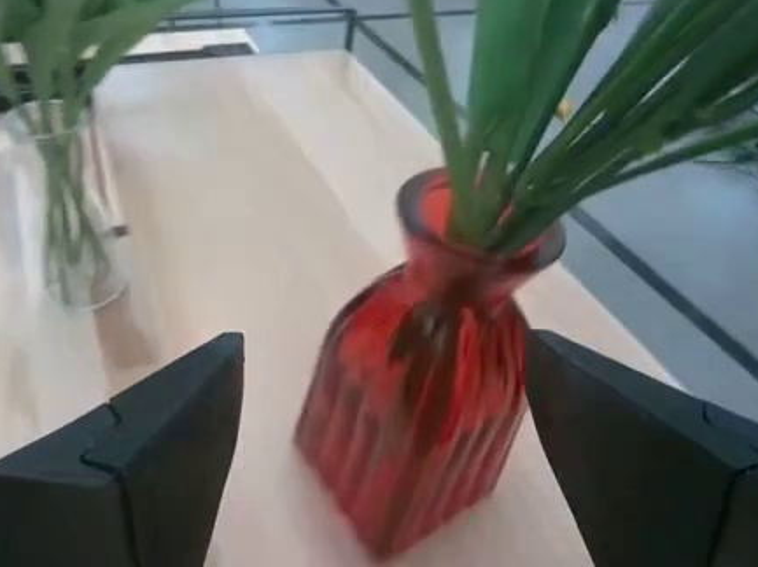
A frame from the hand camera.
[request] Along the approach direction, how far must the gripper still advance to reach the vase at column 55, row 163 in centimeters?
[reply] 24.9
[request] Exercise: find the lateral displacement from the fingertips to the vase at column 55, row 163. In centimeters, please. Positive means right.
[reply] -18.1
